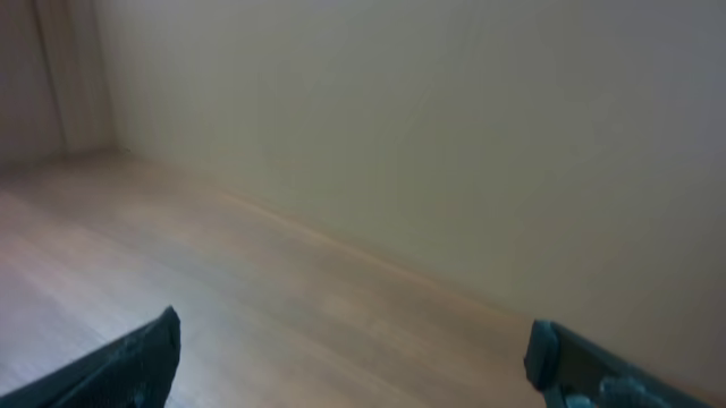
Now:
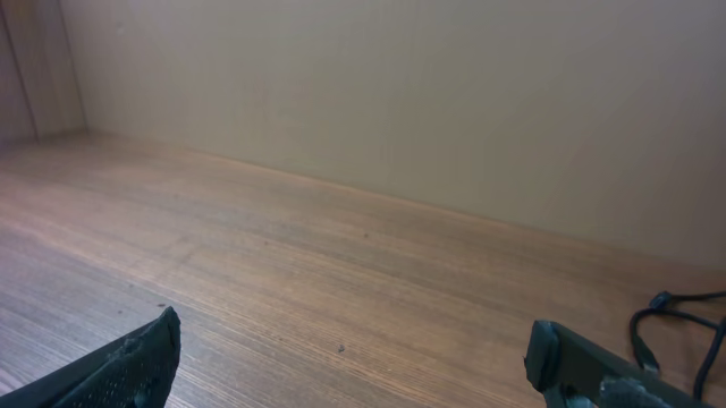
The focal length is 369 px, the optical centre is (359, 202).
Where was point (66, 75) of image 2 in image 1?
[97, 94]
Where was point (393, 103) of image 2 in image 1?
[410, 182]
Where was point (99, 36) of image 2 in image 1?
[130, 63]
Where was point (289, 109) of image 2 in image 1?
[307, 166]
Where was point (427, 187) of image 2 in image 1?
[434, 265]
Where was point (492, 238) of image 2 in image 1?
[492, 337]
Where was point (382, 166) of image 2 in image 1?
[393, 237]
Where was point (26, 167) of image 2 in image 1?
[52, 197]
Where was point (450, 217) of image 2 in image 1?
[454, 302]
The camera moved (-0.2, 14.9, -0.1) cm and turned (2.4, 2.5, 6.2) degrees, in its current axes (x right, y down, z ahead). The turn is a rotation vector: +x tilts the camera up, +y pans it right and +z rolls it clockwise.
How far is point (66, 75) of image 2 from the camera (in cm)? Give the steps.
Match in image 1: (97, 94)
Lens distortion: small
With the camera's turn undone = (97, 94) rotated by (-2.4, -2.5, -6.2) degrees = (65, 138)
Parallax in y = 138 - 75 = 63 px
Pixels from centre = 138 - 202 = -64 px
Depth = (focal length × move down - pixels from centre × move ahead) / parallax = (369 × 14.9 - (-64) × (-0.1)) / 63 = (5498.1 - 6.4) / 63 = 5491.7 / 63 = 87.2 cm
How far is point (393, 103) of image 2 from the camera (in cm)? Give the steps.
Match in image 1: (410, 182)
Lens distortion: small
With the camera's turn undone = (410, 182) rotated by (-2.4, -2.5, -6.2) degrees = (392, 193)
Parallax in y = 193 - 103 = 90 px
Pixels from centre = 193 - 202 = -9 px
Depth = (focal length × move down - pixels from centre × move ahead) / parallax = (369 × 14.9 - (-9) × (-0.1)) / 90 = (5498.1 - 0.9) / 90 = 5497.2 / 90 = 61.1 cm
